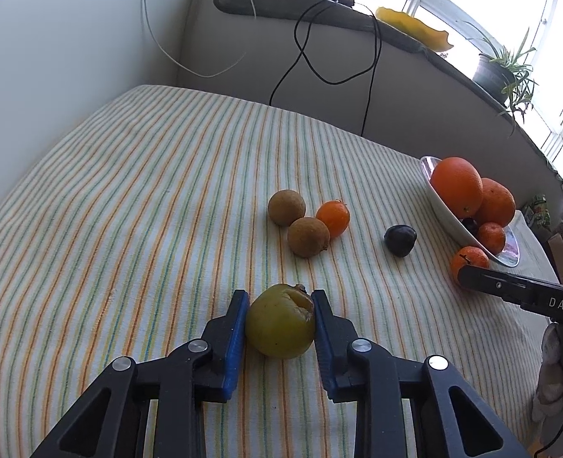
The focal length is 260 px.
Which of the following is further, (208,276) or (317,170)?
(317,170)

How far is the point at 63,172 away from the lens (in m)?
0.145

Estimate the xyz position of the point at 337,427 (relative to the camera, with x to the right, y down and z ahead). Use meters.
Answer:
(0.027, 0.095, 0.093)

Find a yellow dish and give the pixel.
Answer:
(414, 27)

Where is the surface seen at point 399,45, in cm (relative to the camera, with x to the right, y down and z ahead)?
(24.1, -37.4, 38.0)

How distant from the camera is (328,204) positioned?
0.593ft

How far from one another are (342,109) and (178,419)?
571 millimetres

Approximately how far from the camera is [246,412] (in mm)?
91

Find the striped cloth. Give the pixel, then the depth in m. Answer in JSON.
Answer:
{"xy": [118, 213], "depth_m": 0.140}

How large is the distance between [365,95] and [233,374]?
0.557m

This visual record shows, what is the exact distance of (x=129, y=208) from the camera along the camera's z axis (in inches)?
5.73

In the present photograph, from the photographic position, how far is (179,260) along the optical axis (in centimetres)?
13.4

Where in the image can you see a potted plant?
(502, 71)

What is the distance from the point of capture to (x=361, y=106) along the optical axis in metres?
0.494

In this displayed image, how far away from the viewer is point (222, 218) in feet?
0.539

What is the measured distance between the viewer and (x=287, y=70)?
44.2 centimetres

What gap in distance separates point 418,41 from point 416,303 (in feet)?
1.729

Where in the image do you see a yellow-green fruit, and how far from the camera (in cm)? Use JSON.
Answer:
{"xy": [281, 322], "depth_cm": 9.8}

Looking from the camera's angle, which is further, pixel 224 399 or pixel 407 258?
pixel 407 258

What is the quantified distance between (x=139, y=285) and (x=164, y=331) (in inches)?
1.12

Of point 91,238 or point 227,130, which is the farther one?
point 227,130
